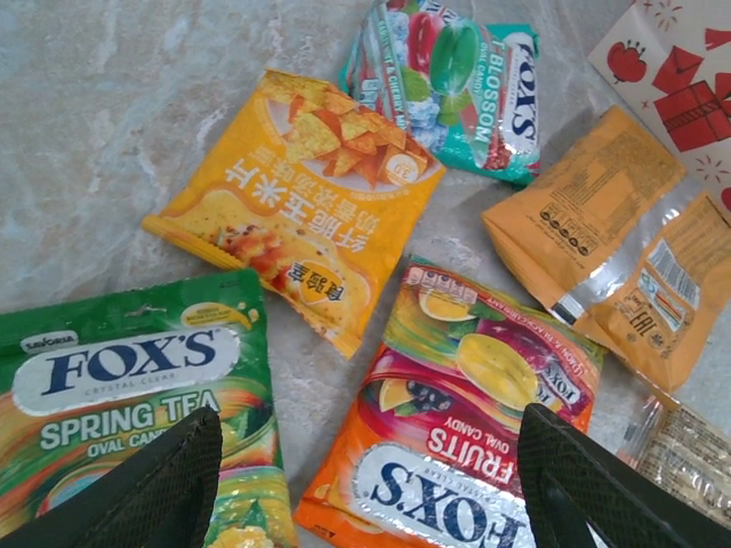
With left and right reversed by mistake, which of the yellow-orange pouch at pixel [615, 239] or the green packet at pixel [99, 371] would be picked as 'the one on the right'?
the green packet
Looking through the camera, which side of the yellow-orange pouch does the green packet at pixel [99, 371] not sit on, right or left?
right
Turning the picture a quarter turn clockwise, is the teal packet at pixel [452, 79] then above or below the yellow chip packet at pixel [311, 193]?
below
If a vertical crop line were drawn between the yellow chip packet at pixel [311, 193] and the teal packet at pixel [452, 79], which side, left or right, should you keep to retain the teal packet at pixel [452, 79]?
right
